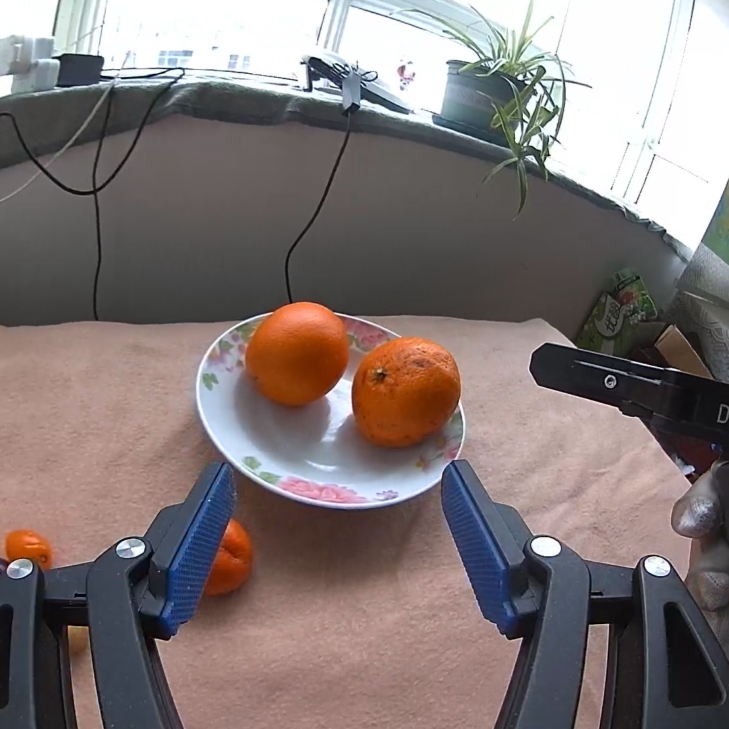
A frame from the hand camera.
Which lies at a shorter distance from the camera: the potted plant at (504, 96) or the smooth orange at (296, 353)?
smooth orange
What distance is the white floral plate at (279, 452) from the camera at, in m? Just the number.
0.243
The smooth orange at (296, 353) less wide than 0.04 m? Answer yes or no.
No.
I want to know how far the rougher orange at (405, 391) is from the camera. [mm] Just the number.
233
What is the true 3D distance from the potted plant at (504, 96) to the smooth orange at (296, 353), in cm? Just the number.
46.9
